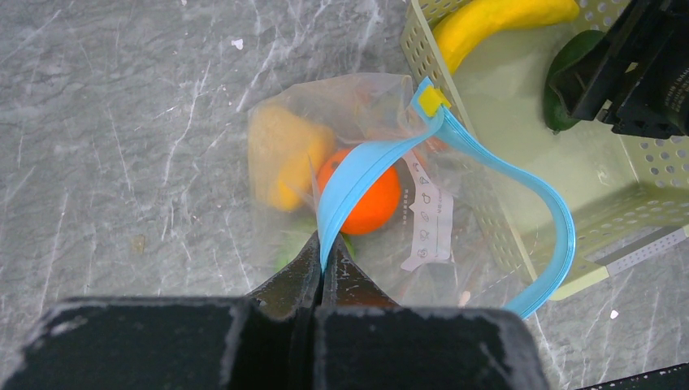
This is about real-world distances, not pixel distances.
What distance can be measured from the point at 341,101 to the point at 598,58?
0.223m

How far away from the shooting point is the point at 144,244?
0.349m

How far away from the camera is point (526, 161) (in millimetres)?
381

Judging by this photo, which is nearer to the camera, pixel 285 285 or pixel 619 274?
pixel 285 285

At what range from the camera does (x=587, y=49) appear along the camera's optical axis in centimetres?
33.1

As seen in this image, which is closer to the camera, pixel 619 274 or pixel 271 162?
pixel 271 162

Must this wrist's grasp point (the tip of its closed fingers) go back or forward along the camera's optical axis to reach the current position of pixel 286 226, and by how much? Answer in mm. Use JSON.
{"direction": "forward", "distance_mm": 202}

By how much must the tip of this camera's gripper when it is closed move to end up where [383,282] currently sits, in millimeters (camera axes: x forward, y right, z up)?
(219, 48, -72)

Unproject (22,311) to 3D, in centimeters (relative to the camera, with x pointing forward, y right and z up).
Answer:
(34.0, -31.4, -11.2)

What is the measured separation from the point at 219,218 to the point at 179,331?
1.119 ft

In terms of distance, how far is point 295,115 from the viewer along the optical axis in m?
0.343

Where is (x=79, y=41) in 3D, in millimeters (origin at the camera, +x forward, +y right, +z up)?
(344, -262, 155)

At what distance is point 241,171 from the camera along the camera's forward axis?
14.06 inches

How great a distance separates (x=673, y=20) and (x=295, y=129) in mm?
288

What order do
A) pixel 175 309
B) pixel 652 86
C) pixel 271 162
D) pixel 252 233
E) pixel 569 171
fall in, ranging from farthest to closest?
pixel 569 171
pixel 252 233
pixel 271 162
pixel 652 86
pixel 175 309

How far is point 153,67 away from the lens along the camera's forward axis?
13.77 inches

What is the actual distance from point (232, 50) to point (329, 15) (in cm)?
10.7

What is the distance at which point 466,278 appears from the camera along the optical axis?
0.376 m

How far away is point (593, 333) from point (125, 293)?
0.503 metres

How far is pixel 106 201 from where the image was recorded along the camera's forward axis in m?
0.346

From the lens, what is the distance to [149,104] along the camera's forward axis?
0.349 metres

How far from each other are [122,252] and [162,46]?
8.28 inches

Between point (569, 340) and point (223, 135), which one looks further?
point (569, 340)

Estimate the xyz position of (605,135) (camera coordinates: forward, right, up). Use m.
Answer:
(0.388, 0.294, 0.069)

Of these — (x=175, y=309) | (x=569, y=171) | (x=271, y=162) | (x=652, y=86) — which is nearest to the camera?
(x=175, y=309)

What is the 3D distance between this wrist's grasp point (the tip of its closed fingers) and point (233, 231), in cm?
23.3

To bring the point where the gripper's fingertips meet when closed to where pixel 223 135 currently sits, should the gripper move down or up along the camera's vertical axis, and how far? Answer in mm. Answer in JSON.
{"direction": "up", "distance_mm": 80}
